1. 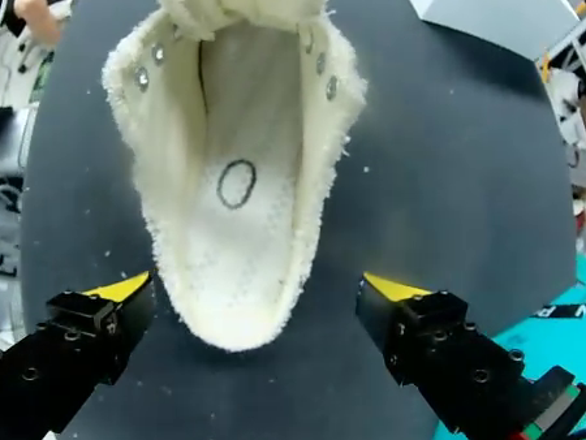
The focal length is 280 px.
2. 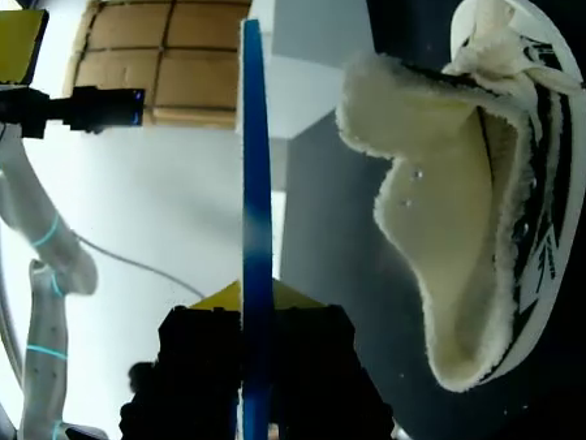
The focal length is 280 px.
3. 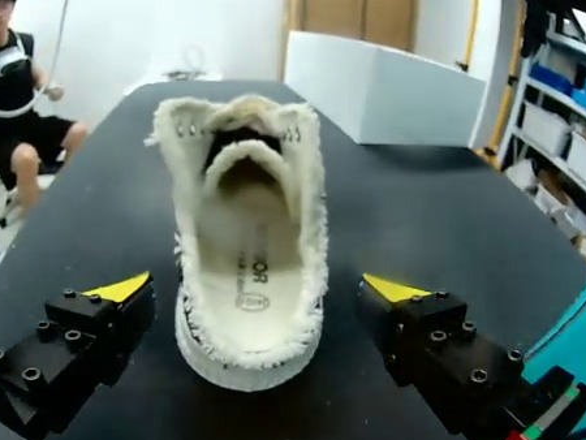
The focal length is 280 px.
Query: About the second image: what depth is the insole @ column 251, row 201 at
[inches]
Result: 3.2
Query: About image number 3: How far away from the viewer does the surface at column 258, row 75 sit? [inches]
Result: 53.0
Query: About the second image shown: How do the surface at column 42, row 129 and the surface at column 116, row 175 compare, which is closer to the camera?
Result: surface at column 42, row 129
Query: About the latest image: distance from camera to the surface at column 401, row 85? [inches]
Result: 13.2
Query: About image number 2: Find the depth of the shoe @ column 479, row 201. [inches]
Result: 5.6
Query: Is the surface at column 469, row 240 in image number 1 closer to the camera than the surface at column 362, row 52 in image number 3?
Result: yes
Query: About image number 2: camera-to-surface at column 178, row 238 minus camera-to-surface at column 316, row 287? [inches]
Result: 35.9
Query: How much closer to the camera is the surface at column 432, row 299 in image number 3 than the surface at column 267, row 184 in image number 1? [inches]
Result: 3.4
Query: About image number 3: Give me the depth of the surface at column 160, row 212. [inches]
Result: 8.3
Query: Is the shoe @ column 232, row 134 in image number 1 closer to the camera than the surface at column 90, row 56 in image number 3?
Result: yes
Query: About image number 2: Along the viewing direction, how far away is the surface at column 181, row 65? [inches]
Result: 46.6
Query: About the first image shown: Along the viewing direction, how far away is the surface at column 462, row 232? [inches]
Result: 8.0
